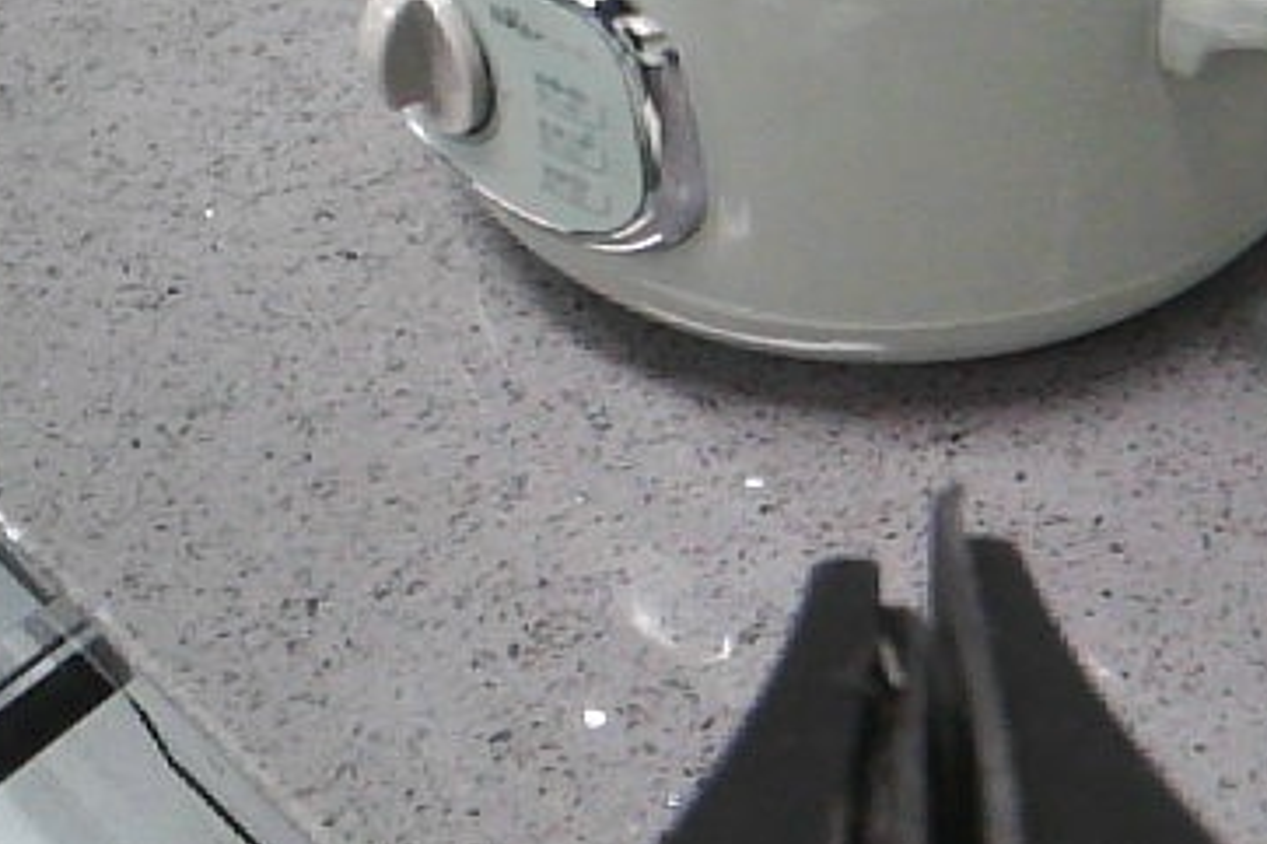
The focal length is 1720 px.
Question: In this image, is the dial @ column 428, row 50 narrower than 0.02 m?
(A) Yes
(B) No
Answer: (B) No

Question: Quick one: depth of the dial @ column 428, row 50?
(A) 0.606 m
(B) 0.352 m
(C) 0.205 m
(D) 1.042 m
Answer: (B) 0.352 m

